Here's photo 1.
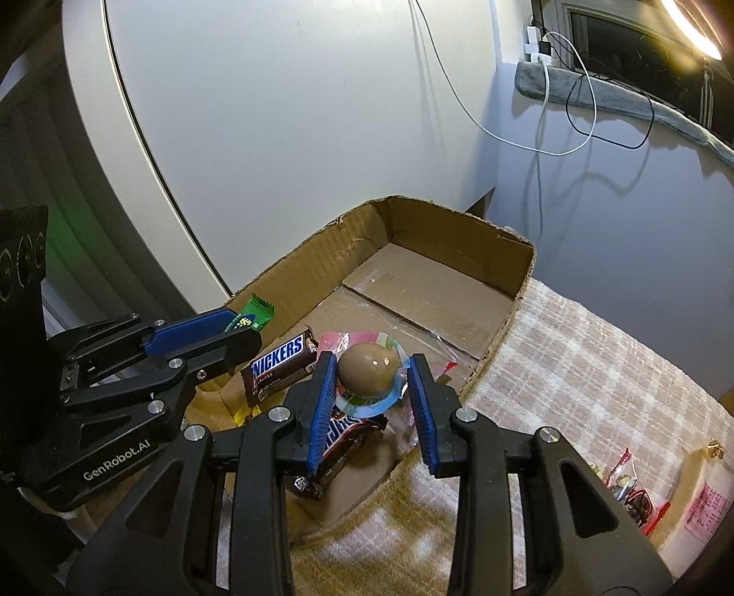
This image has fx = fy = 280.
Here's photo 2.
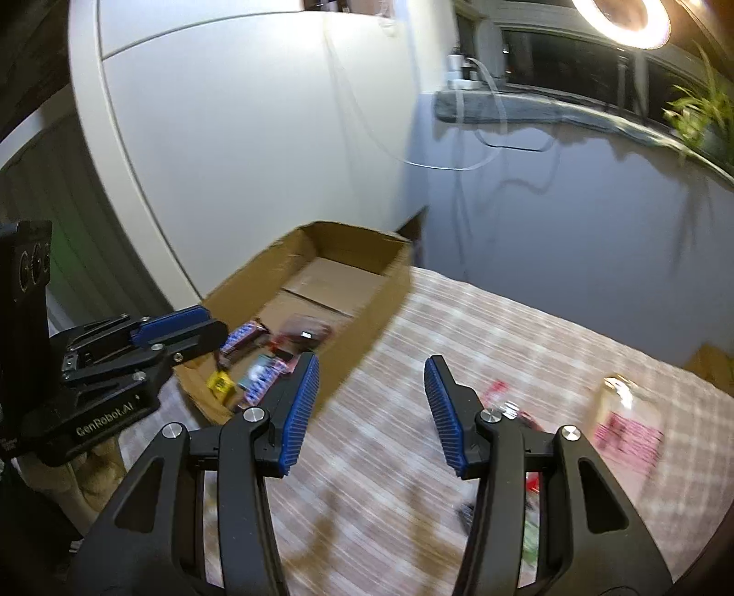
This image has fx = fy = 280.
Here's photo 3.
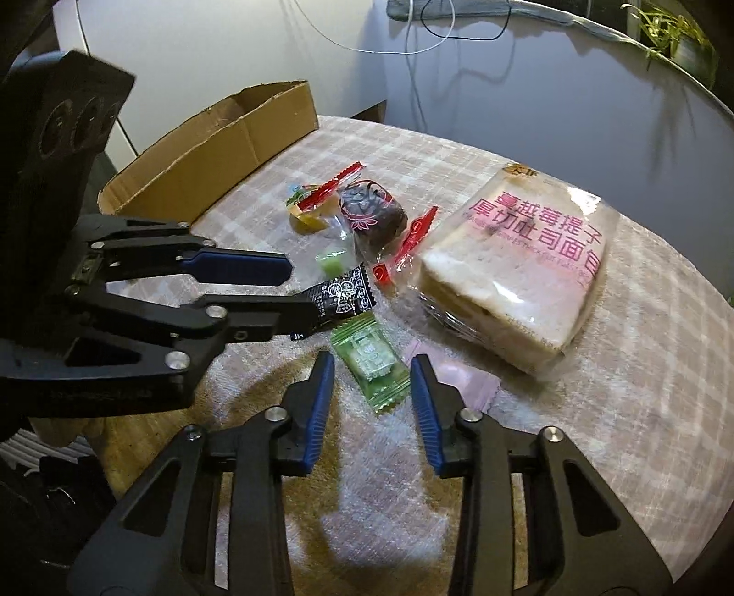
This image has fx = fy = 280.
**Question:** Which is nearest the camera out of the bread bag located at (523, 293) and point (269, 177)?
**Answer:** the bread bag located at (523, 293)

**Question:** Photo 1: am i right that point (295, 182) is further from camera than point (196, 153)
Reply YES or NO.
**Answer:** YES

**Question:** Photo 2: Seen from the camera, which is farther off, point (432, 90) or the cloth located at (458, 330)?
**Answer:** point (432, 90)

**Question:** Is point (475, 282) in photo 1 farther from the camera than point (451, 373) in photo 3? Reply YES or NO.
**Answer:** YES

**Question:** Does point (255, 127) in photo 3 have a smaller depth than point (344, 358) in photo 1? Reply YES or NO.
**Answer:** NO

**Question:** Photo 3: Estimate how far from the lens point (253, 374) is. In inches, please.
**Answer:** approximately 5 in

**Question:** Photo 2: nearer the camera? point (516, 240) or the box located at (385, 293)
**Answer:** the box located at (385, 293)

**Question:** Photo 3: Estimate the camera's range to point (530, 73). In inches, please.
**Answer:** approximately 15 in

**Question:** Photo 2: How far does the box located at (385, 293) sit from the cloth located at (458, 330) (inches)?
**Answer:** approximately 3 in

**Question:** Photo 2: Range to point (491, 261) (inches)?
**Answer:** approximately 29 in

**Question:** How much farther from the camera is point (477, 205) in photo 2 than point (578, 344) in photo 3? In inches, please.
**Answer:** 22 in

